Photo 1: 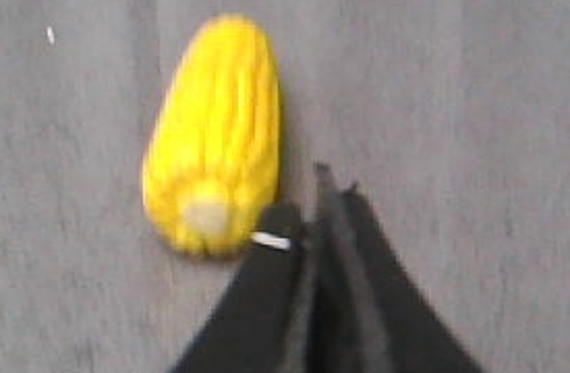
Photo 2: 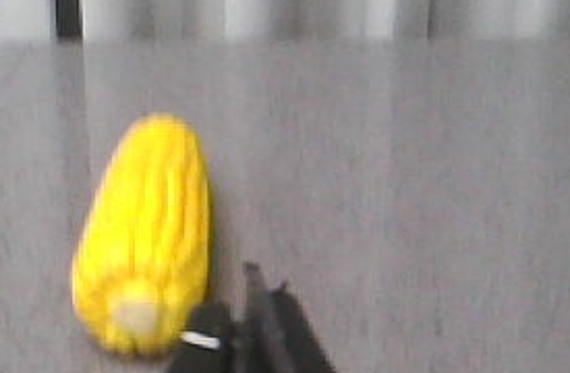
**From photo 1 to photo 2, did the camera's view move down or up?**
up

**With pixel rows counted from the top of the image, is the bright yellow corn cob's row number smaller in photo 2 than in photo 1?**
no

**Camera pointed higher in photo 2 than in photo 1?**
yes

